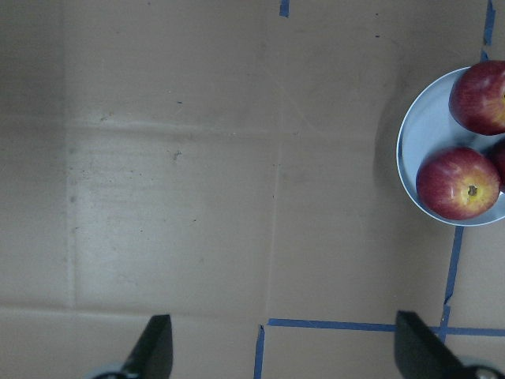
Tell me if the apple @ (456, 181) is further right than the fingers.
yes

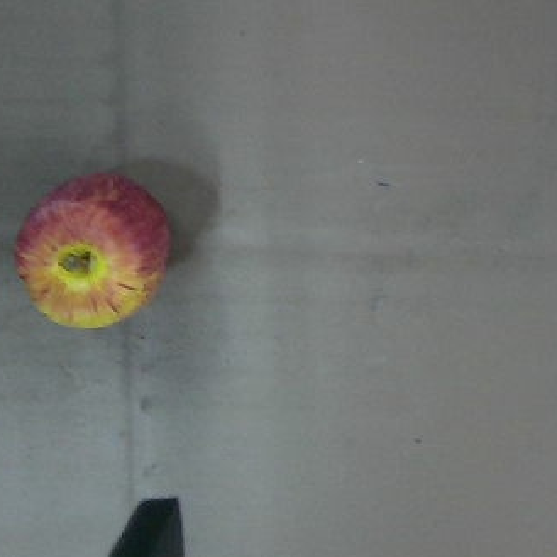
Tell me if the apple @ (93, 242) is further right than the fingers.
no

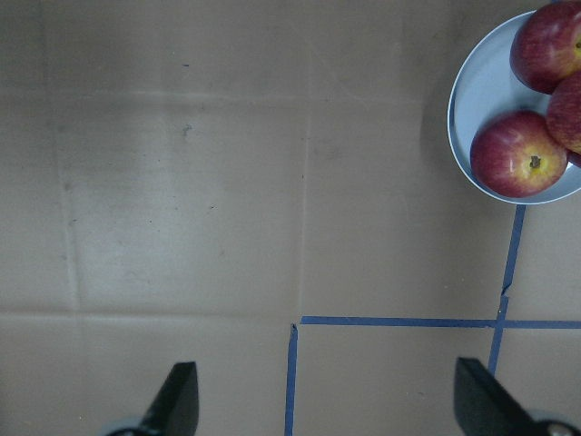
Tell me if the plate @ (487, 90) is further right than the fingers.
yes

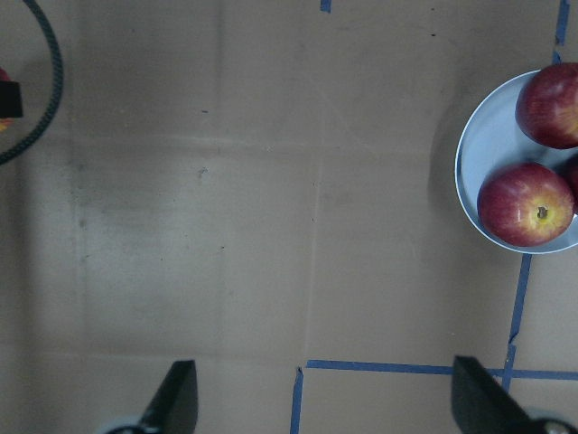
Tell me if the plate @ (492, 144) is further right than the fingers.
yes

